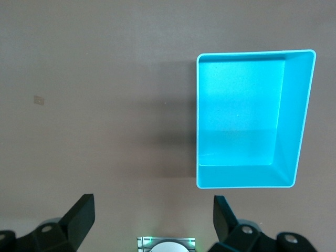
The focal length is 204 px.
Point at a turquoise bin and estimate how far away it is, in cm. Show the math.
Position in the image: (294, 121)
Edge pixels: (196, 119), (305, 119)
Apparent span = 305 − 196 = 109 px
Real span ≈ 25.4 cm
Distance from the camera = focal length × real span ÷ apparent span = 204 × 25.4 ÷ 109 = 47.5 cm
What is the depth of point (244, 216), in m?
0.646
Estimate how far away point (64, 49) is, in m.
0.523
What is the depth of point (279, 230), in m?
0.655
